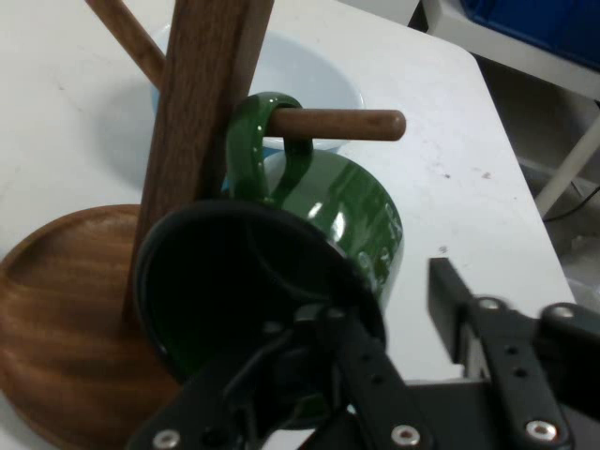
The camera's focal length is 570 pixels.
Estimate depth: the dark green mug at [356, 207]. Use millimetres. 197 millimeters.
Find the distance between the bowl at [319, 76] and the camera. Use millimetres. 423 millimeters.
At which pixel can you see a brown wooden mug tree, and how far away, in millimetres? [202, 112], 213 millimeters
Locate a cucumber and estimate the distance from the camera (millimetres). No cucumber in view.
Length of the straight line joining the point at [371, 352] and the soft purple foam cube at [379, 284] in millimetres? Not found.
